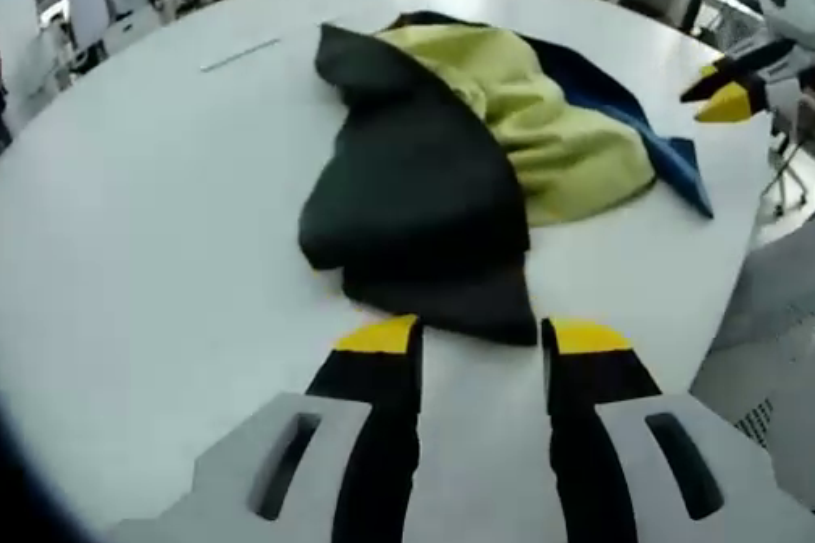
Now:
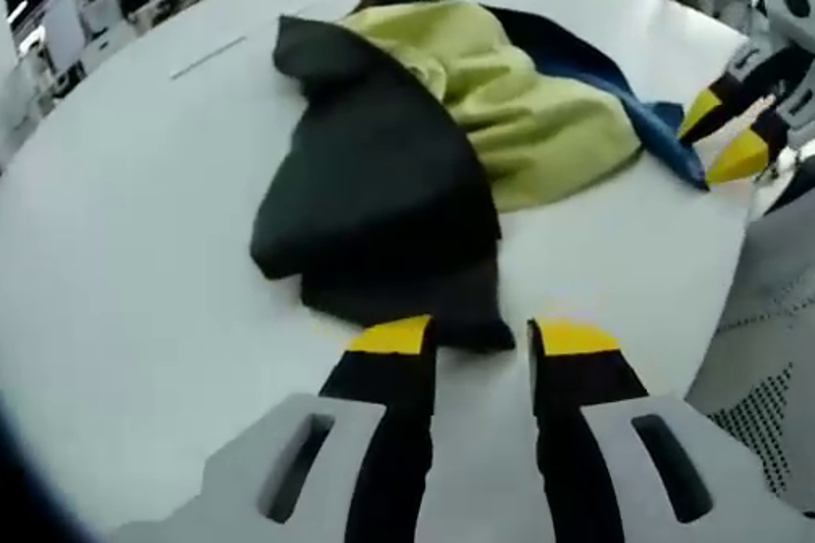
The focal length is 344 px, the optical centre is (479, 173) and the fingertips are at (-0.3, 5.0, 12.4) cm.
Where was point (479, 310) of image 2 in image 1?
[506, 311]
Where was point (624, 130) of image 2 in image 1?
[641, 160]
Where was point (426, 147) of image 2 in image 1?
[466, 165]
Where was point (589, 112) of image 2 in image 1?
[610, 142]
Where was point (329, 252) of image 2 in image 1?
[369, 252]
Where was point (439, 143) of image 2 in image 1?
[478, 161]
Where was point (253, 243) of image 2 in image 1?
[299, 237]
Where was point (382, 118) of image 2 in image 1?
[425, 134]
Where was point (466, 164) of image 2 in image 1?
[505, 181]
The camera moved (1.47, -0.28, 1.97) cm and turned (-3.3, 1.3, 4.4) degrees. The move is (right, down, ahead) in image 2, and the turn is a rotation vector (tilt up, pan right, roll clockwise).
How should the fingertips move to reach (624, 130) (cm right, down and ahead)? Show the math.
Match in image 1: (641, 160)
Lens distortion: small
Without the rotation = (641, 160) rotated by (3.3, -1.3, -4.4) degrees = (630, 128)
Disparity in x = 630 - 624 = 6 px, too small to triangulate
Depth by eye ~ 19.9 cm
Right of the camera ~ 9.0 cm
Down from the camera ~ -2.7 cm
From the fingertips = (right, down, depth) - fingertips = (9.0, -2.7, 19.9) - (-0.3, 5.0, 12.4) = (9.3, -7.7, 7.5) cm
If I closed now, would that point be between the fingertips? no
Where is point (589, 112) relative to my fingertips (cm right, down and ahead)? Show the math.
Match in image 1: (610, 142)
Lens distortion: too large to triangulate
Depth by eye ~ 19.2 cm
Right of the camera ~ 6.4 cm
Down from the camera ~ -3.6 cm
From the fingertips = (right, down, depth) - fingertips = (6.4, -3.6, 19.2) - (-0.3, 5.0, 12.4) = (6.7, -8.6, 6.8) cm
If I closed now, would that point be between the fingertips? no
